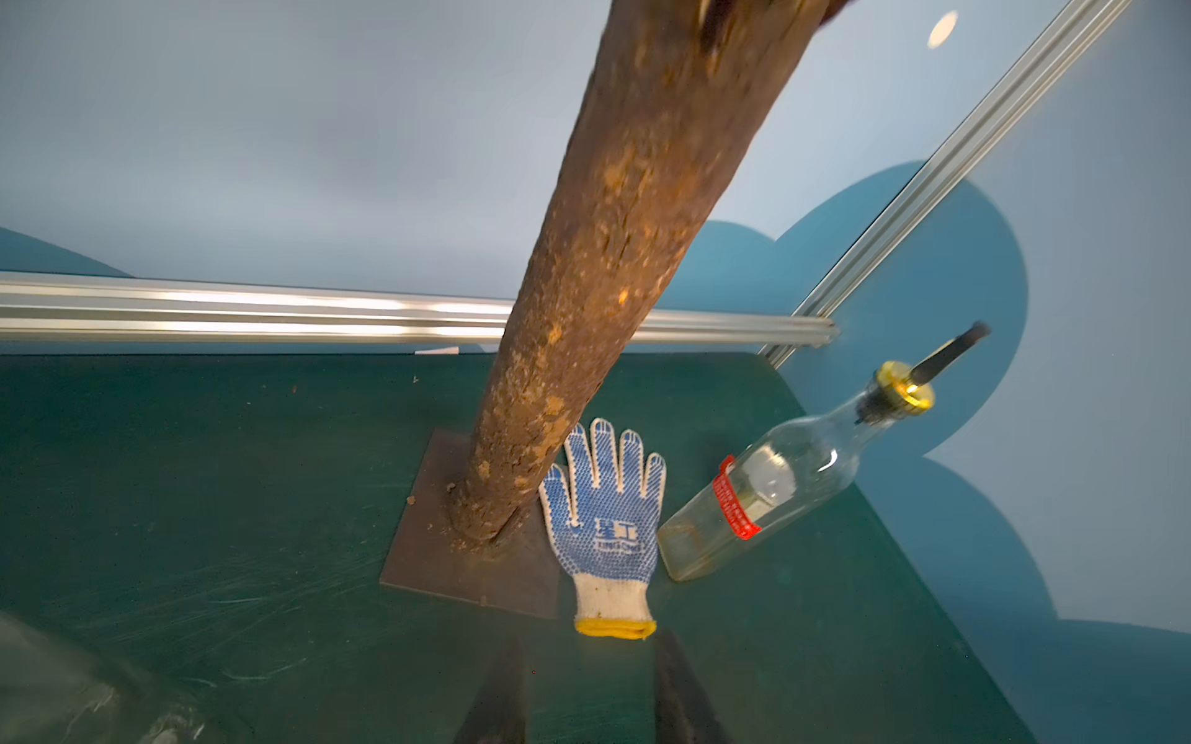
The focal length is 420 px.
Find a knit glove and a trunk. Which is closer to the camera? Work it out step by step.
Knit glove: pixel (602, 515), depth ≈ 40.9 cm
Trunk: pixel (696, 63), depth ≈ 10.1 cm
Comparison: 10.1 < 40.9
Closer: trunk
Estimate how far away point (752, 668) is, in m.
0.386
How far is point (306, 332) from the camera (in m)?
0.338
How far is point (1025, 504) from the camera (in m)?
0.482
